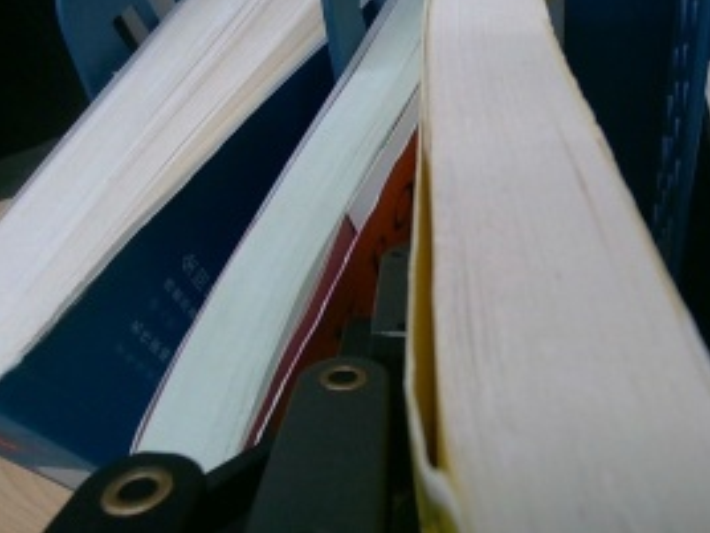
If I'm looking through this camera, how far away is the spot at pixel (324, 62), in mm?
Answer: 158
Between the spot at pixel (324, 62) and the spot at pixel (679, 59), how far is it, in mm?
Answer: 103
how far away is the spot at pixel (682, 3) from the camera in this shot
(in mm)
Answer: 154
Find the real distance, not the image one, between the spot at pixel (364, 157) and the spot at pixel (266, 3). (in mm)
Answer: 86
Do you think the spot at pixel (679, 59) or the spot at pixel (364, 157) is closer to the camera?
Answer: spot at pixel (364, 157)
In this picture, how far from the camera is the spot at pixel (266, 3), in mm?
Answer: 180
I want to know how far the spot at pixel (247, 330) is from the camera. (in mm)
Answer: 105
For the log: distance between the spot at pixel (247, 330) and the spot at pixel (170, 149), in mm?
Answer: 59
